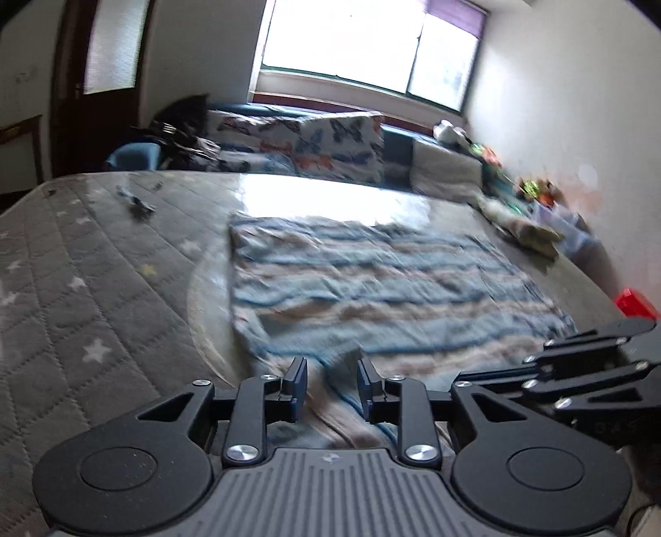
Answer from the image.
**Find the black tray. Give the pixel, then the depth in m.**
I can't tell, because I don't see any black tray.

**If I'm looking through this camera, how far away is the grey star-quilted table cover at pixel (83, 289), in m? Roughly is fine.**
I'd say 0.22 meters.

